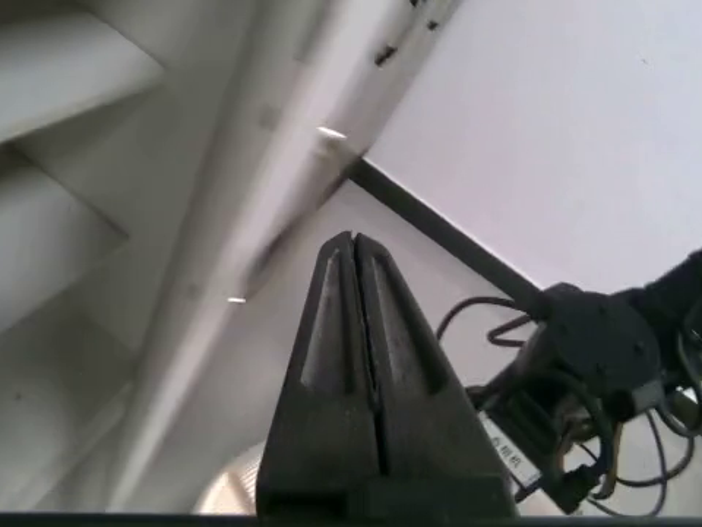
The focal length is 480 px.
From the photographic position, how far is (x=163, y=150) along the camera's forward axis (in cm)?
41.8

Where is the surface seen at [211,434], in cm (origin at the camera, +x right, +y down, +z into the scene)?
(-25.6, 31.1, 84.2)

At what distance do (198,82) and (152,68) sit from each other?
0.050m

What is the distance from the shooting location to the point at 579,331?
0.230 metres

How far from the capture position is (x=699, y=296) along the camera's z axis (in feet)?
0.869

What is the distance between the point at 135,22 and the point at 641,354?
398 millimetres

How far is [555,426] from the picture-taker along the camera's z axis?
25.3 centimetres

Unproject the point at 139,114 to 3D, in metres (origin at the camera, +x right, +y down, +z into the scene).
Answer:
(-0.186, -0.130, 0.403)

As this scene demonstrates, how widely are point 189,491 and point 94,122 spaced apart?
2.131 feet

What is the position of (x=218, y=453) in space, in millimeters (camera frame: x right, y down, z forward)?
(-245, 350, 851)

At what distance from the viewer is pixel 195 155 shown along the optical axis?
41.3cm

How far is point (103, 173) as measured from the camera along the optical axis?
0.464 meters

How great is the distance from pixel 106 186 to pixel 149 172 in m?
0.071

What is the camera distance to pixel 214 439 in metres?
0.846

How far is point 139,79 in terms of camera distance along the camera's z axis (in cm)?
37.6

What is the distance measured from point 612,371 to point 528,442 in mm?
63

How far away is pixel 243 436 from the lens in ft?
2.840
